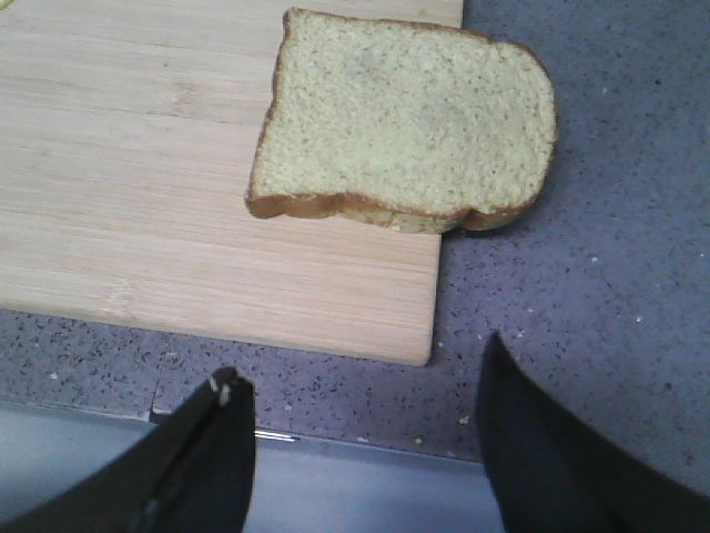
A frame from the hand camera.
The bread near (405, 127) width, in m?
Approximately 0.139m
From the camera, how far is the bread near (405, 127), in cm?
Approximately 26.6cm
